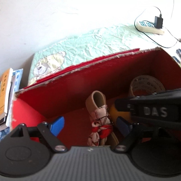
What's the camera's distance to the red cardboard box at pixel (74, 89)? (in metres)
~0.189 metres.
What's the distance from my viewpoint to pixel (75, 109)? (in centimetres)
~25.4 centimetres.
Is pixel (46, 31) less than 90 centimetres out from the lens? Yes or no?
Yes.
